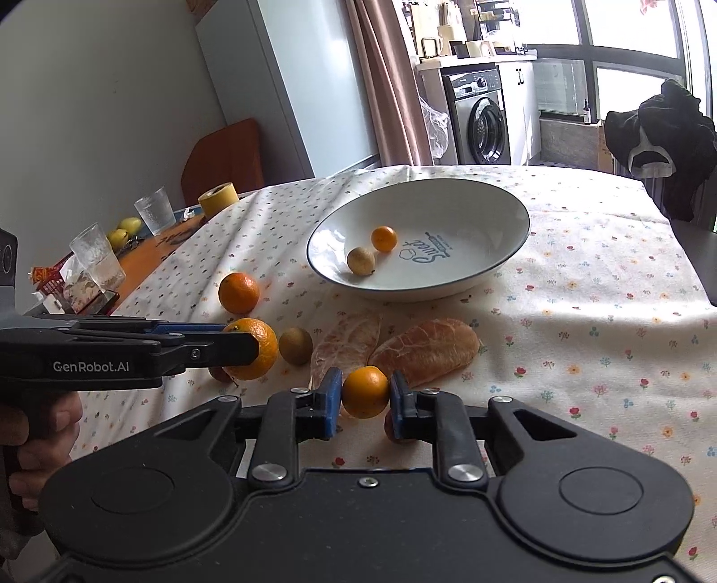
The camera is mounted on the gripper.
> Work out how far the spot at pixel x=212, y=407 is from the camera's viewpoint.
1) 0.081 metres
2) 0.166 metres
1
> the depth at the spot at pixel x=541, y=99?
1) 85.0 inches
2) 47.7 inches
1
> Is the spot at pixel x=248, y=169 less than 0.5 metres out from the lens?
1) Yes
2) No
2
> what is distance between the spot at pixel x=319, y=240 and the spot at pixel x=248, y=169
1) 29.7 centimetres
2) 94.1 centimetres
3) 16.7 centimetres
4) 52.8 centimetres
2
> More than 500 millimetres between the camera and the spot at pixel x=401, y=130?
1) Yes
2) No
1
